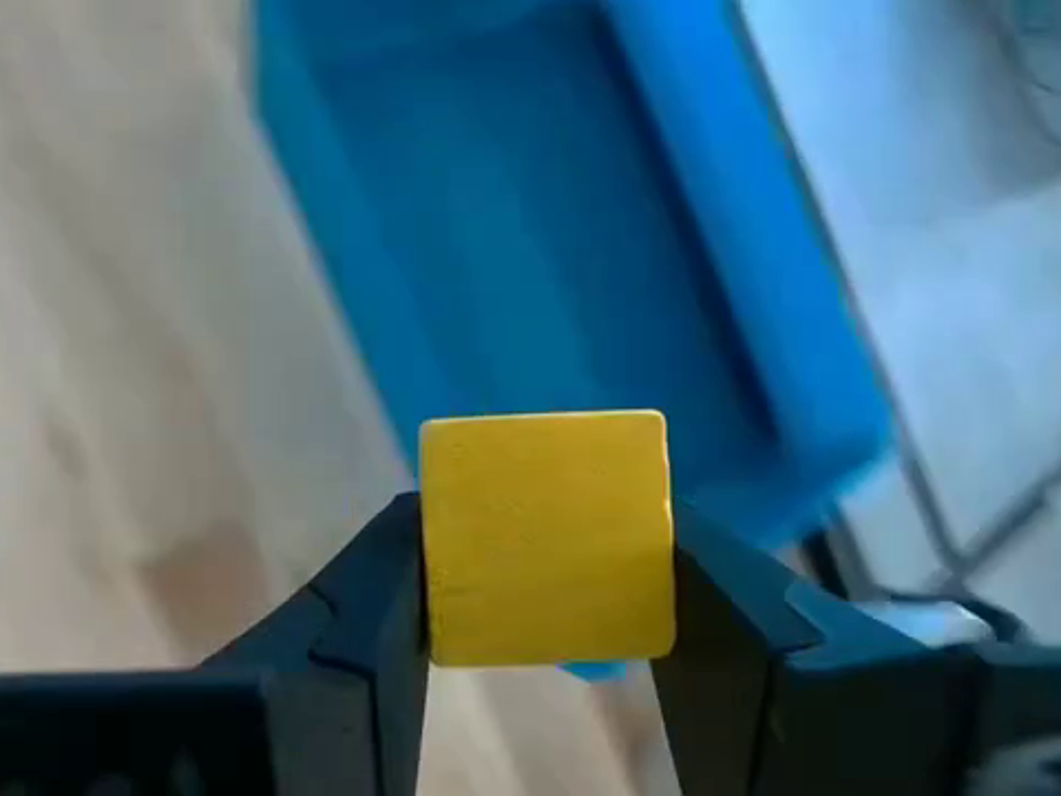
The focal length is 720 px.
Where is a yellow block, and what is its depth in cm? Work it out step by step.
Pixel: (544, 485)
Opposite edges: (424, 545), (671, 531)
Size in the image = √((671 − 424)² + (545 − 531)²) = 247 px
Actual size ≈ 3.0 cm
Distance = focal length × actual size ÷ size in the image = 720 × 3.0 ÷ 247 = 8.7 cm
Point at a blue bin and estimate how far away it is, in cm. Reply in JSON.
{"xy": [529, 144], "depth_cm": 32.5}
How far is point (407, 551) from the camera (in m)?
0.085
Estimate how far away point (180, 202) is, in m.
0.255
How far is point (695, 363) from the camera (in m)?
0.351
